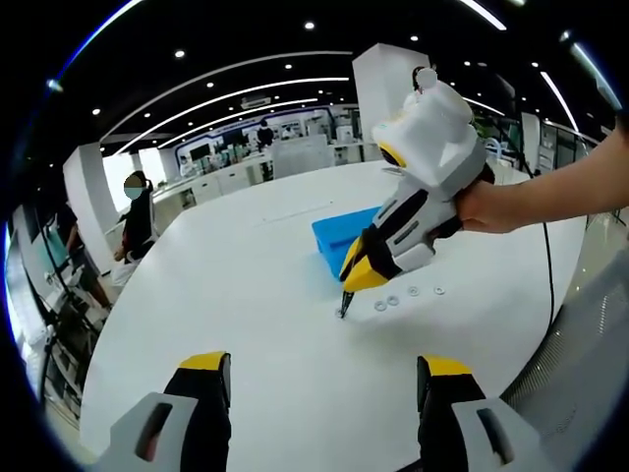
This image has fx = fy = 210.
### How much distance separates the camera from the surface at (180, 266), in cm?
43.1 centimeters.

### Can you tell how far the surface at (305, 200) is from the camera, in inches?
25.8 inches.

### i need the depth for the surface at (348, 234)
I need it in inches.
15.6 inches.

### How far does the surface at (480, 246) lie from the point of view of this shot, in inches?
12.8 inches.

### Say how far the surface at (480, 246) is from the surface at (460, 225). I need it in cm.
26.8 centimeters.

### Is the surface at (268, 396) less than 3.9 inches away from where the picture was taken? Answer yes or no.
No.

